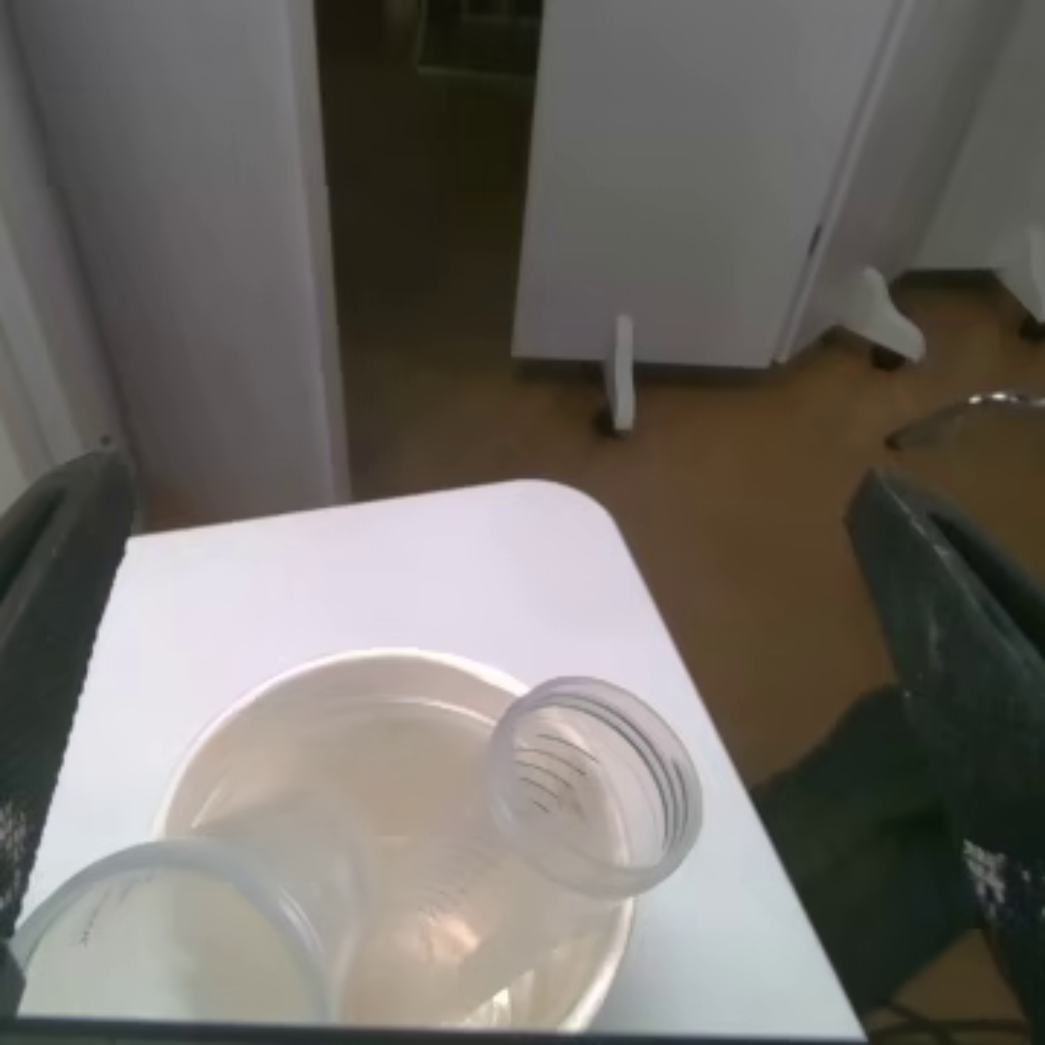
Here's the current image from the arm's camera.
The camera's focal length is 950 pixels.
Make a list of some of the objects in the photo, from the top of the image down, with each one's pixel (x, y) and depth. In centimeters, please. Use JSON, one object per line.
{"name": "white round bowl", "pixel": [402, 732], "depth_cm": 16.8}
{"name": "clear plastic cup", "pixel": [590, 802], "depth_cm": 14.4}
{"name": "clear plastic cup", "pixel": [248, 915], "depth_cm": 14.2}

